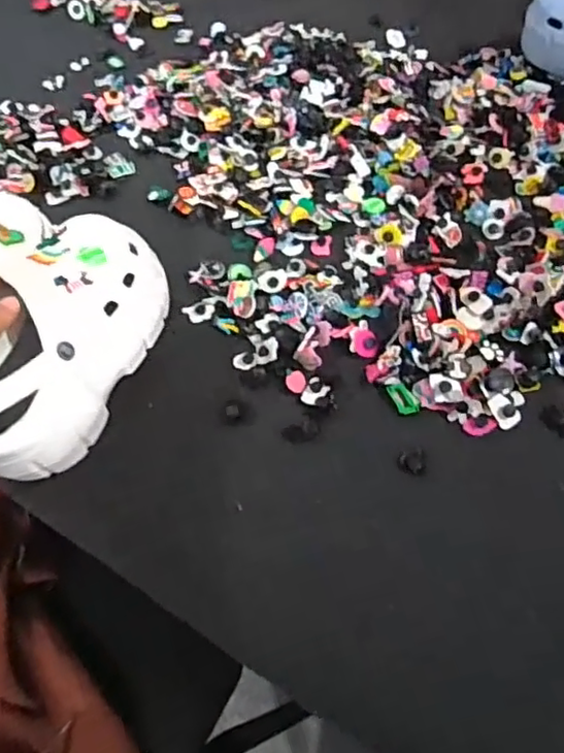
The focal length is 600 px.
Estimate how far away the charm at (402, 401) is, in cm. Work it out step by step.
Endpoints: (394, 382), (413, 415)
Real size ≈ 3.4 cm
Size in pixels = √((413 - 394)² + (415 - 382)²) = 38 px
Distance = focal length × real size / size in pixels = 600 × 3.4 / 38 = 53.7 cm
